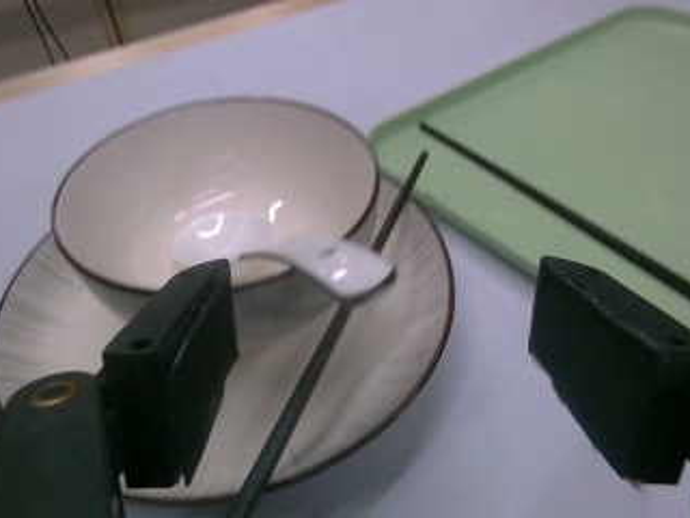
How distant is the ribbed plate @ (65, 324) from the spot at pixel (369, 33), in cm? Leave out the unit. 36.8
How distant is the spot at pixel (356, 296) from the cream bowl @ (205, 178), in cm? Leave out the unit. 12.8
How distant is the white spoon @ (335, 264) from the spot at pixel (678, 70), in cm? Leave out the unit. 40.7
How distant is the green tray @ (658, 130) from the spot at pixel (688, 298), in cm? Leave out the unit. 15.4
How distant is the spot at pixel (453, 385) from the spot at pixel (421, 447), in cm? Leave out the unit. 3.0
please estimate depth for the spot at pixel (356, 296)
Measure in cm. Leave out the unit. 11.0
